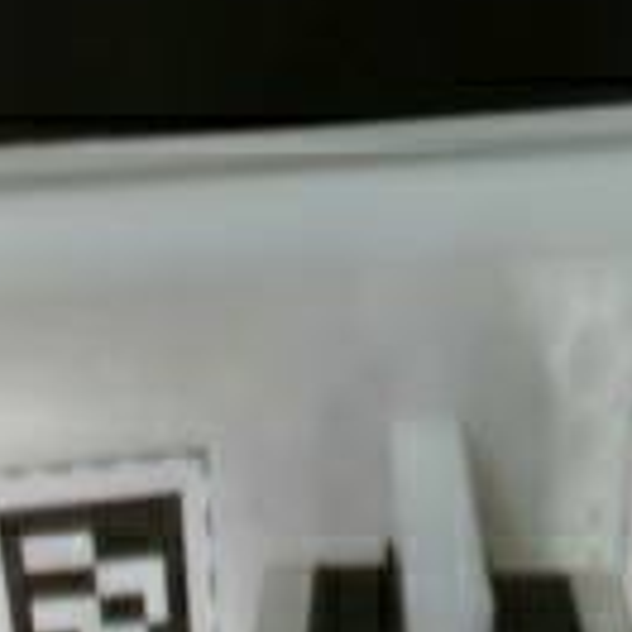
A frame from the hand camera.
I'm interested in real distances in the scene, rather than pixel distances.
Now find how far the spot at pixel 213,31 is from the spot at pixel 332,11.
22mm.
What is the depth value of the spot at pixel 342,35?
143mm.
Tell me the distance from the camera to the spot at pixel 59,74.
142mm.
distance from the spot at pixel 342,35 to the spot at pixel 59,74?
52mm.
